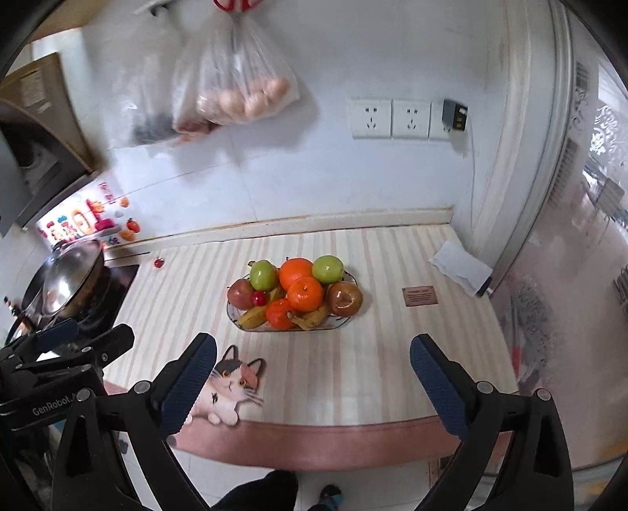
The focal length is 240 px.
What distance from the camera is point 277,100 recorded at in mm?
352

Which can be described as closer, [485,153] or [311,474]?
[311,474]

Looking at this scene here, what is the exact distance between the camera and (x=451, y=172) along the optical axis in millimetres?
515

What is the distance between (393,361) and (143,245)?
0.838m

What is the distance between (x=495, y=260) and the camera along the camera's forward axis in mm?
541

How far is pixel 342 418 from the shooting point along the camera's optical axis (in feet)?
1.135

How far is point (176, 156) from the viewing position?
19.25 inches

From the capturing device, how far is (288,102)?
1.228 ft

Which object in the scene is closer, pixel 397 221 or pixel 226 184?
pixel 226 184

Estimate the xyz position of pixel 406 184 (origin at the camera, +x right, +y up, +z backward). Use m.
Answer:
(0.238, 0.209, -0.558)

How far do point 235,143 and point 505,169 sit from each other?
60.1 centimetres

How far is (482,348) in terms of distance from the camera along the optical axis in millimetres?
377

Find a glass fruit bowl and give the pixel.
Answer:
(337, 322)

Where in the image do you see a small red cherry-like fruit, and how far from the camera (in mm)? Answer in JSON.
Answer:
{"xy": [258, 298], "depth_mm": 464}

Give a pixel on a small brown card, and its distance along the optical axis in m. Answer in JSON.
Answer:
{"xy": [420, 296], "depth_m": 0.485}

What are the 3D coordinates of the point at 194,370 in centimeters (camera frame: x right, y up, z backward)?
(-5.1, -4.5, -9.0)

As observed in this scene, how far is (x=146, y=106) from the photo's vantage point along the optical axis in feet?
0.942

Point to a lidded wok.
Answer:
(69, 281)

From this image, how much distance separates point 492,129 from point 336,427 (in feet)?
2.266

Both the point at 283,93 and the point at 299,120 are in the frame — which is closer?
the point at 283,93

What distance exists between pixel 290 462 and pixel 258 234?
567 mm
